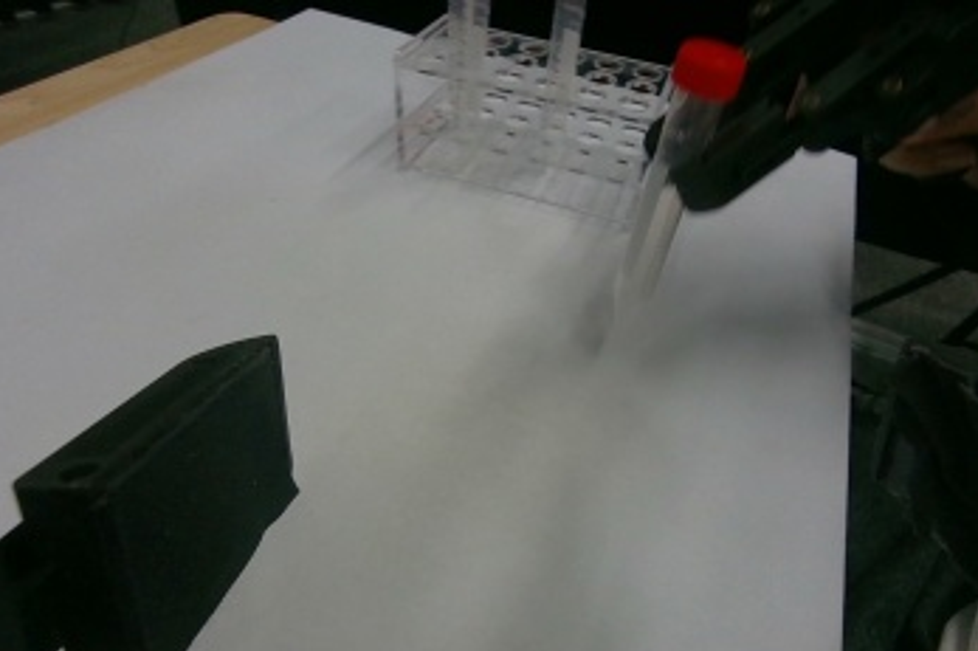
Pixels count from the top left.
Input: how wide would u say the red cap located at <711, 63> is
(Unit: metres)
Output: 0.021
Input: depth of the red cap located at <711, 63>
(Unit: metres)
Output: 0.182
